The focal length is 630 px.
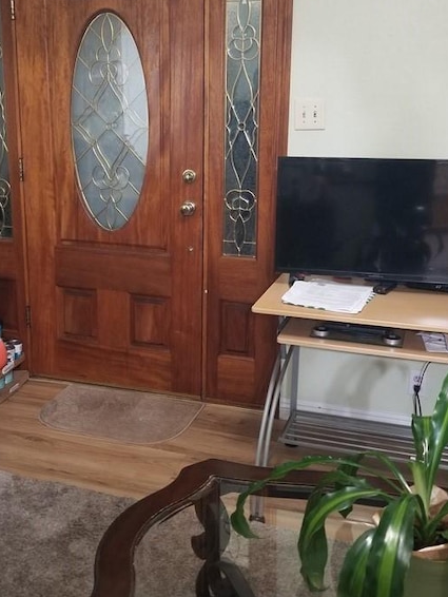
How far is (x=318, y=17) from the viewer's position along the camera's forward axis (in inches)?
96.9

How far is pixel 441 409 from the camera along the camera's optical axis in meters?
1.20

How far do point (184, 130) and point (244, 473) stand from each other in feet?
5.35

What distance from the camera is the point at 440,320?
6.64ft

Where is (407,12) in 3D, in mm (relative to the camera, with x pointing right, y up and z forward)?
(706, 1099, 2377)

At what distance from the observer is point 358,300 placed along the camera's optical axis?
218cm

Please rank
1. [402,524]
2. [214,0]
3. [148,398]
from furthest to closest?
[148,398]
[214,0]
[402,524]

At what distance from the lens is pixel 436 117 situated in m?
2.43

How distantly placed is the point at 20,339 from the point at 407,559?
8.34ft

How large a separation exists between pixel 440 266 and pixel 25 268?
6.31 feet

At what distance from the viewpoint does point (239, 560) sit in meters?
1.45

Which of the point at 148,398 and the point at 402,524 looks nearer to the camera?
the point at 402,524

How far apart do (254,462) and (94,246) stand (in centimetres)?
123

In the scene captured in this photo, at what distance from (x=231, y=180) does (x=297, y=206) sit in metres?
0.49

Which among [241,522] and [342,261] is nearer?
[241,522]

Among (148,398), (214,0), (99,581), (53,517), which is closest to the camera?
(99,581)

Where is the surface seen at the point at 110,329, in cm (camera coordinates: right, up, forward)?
(-55, -15, 307)

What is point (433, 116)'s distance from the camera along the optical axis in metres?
2.44

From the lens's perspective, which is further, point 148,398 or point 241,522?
point 148,398

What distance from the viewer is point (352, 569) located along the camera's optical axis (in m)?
1.03

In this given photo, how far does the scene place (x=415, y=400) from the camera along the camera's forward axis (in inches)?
102

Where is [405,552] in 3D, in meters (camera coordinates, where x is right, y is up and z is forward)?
(0.28, -0.38, 1.02)

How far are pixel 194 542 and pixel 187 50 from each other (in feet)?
6.48
